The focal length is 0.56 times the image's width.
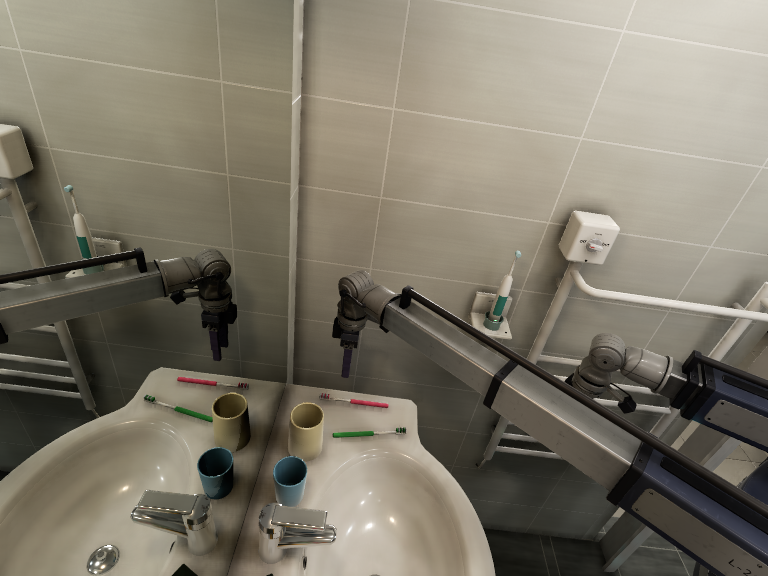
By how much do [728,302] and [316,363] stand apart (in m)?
1.149

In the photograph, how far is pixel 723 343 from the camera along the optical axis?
115.7 cm

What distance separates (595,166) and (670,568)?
71.59 inches

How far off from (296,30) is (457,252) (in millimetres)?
597

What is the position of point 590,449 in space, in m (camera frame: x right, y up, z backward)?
(0.306, -0.239, -0.647)

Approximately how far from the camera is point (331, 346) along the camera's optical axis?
4.268 ft

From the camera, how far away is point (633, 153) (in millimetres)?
944

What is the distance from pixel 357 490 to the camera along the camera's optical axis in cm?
104.4

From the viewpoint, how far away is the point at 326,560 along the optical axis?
36.94 inches

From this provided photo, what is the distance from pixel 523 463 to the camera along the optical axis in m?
1.582

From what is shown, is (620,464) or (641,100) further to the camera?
(641,100)

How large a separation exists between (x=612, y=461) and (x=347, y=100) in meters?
0.808

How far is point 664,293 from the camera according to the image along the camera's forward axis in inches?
44.99

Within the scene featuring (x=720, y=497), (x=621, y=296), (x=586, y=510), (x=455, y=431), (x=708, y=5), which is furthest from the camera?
(x=586, y=510)

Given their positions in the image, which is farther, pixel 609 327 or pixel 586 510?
pixel 586 510

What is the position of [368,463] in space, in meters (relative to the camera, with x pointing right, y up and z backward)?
(-0.037, -0.420, -1.044)

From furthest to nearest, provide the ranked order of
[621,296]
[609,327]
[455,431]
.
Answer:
[455,431] > [609,327] > [621,296]

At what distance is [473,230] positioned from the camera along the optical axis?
1065mm

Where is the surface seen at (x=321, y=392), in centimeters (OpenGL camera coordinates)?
(-16.7, -28.0, -116.8)

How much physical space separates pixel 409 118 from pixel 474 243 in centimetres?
34.2

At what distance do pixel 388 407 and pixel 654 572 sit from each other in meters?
1.528

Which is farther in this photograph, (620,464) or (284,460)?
(284,460)

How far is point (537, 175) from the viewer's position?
0.980 metres
